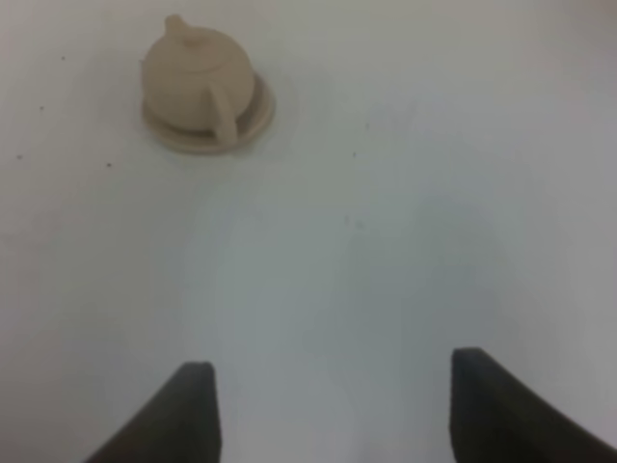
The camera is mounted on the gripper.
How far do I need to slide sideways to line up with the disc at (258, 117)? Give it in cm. 4.4 cm left
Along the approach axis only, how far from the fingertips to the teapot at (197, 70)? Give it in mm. approximately 354 mm
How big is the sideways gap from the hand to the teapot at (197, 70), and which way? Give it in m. 0.086 m left
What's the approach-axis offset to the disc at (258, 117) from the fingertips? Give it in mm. approximately 403 mm
